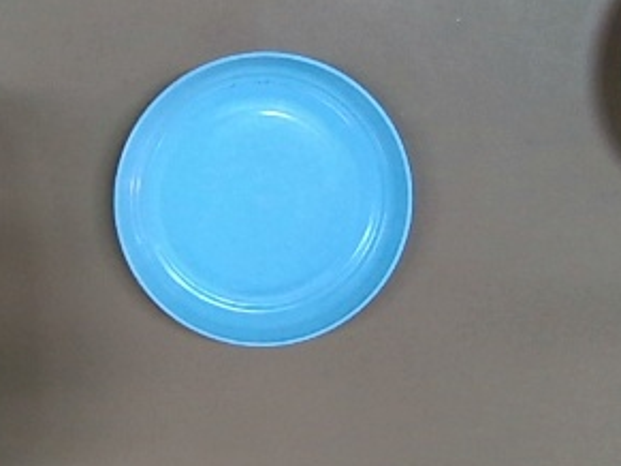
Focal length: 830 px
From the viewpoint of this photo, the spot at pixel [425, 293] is 0.612 m away.
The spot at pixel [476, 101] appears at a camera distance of 0.591 m.
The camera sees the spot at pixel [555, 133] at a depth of 0.604 m.
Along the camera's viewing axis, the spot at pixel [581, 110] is 0.603 m out.
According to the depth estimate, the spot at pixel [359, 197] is 0.579 m from the camera.
